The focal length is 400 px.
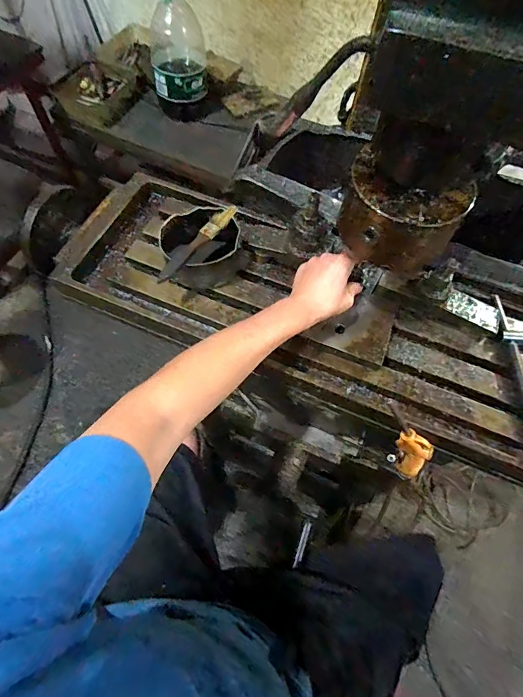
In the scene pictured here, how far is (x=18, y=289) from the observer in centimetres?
163.1

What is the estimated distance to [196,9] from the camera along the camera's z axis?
1.445 meters

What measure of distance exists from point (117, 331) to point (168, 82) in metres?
0.864

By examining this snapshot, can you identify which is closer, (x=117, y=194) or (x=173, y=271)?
(x=173, y=271)

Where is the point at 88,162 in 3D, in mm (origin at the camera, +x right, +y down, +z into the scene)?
(-793, -852, 1779)

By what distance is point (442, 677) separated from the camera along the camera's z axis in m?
1.144

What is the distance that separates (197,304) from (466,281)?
15.60 inches

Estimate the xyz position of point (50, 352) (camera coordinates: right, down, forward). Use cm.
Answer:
(-75.9, 1.0, 142.9)

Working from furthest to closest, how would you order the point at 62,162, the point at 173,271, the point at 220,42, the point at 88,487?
1. the point at 62,162
2. the point at 220,42
3. the point at 173,271
4. the point at 88,487

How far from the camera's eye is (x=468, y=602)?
1.165m

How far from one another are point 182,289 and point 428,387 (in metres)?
0.359

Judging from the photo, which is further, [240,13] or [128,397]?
[240,13]

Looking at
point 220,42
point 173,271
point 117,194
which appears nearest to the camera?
point 173,271

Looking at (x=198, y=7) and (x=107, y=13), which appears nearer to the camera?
(x=198, y=7)

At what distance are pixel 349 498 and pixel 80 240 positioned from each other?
0.894m

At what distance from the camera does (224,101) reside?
1396mm

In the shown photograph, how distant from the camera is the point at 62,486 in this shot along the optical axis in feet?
0.851

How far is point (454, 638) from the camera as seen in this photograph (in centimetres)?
115.6

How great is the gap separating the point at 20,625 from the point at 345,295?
40.6 cm

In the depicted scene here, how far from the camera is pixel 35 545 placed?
0.757 feet

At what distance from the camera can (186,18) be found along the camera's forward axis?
3.860ft

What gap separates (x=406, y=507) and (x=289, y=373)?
812 millimetres

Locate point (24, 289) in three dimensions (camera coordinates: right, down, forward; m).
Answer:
(-0.975, -0.247, 1.619)
